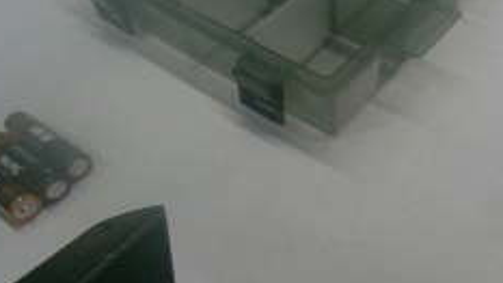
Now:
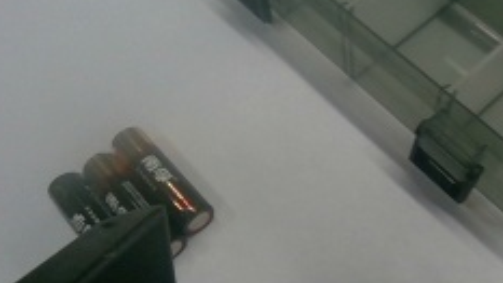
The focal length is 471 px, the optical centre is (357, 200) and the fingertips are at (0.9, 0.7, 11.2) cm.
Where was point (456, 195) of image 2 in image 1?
[275, 119]
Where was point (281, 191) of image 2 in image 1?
[147, 142]
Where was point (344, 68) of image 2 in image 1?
[193, 56]
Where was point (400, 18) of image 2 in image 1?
[228, 12]
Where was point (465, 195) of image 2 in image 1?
[282, 118]
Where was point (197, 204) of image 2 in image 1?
[76, 153]
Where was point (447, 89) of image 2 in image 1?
[245, 34]
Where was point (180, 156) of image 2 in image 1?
[61, 127]
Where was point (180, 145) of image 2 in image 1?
[61, 120]
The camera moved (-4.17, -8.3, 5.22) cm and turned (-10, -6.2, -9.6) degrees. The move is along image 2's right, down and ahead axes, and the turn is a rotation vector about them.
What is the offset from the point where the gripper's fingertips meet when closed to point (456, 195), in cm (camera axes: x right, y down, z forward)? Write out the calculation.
Same point in image 1: (275, 119)
Lens distortion: small
Without the rotation = (275, 119) rotated by (10, 6.2, 9.6) degrees = (346, 24)
Disparity in y = 24 - 195 = -171 px
Pixels from centre = 24 - 200 = -176 px
Depth = (focal length * move down - pixels from centre * move ahead) / disparity = (471 * (-8.3) - (-176) * 5.22) / (-171) = (-3909.3 - (-918.72)) / (-171) = -2990.58 / (-171) = 17.5 cm
Right of the camera = (x - centre x) * depth / focal length = (456 - 357) * 17.5 / 471 = 3.7 cm
Down from the camera = (y - centre y) * depth / focal length = (195 - 200) * 17.5 / 471 = -0.2 cm
From the fingertips = (right, down, depth) - fingertips = (3.7, -0.2, 17.5) - (0.9, 0.7, 11.2) = (2.8, -0.9, 6.3) cm
Between the fingers? no
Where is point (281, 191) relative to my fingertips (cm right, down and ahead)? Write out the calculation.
Same point in image 1: (147, 142)
Lens distortion: small
Without the rotation = (147, 142) rotated by (10, 6.2, 9.6) degrees = (217, 30)
Disparity in y = 30 - 191 = -161 px
Pixels from centre = 30 - 200 = -170 px
Depth = (focal length * move down - pixels from centre * move ahead) / disparity = (471 * (-8.3) - (-170) * 5.22) / (-161) = (-3909.3 - (-887.4)) / (-161) = -3021.9 / (-161) = 18.8 cm
Right of the camera = (x - centre x) * depth / focal length = (281 - 357) * 18.8 / 471 = -3.0 cm
Down from the camera = (y - centre y) * depth / focal length = (191 - 200) * 18.8 / 471 = -0.4 cm
From the fingertips = (right, down, depth) - fingertips = (-3.0, -0.4, 18.8) - (0.9, 0.7, 11.2) = (-3.9, -1.1, 7.6) cm
Between the fingers? no
